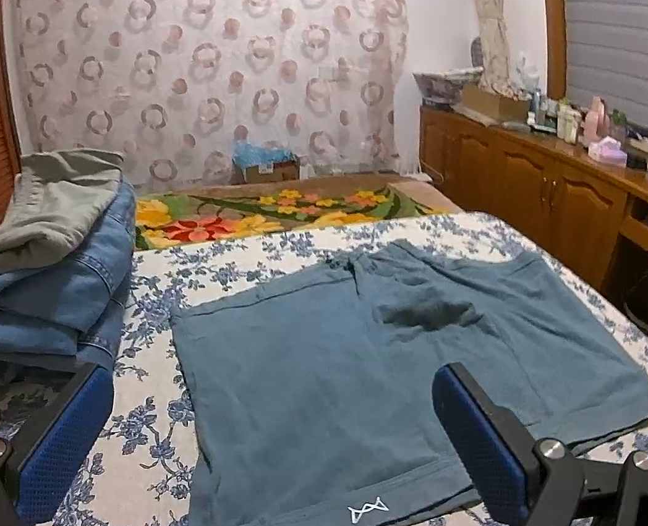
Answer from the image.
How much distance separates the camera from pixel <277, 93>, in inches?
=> 80.7 inches or so.
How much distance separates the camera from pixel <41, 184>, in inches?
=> 13.4 inches or so.
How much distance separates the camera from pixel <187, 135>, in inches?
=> 78.9 inches or so.
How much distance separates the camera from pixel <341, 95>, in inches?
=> 84.5 inches or so.
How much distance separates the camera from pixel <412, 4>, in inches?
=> 77.7 inches or so.
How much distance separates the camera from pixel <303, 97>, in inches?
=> 82.7 inches or so.
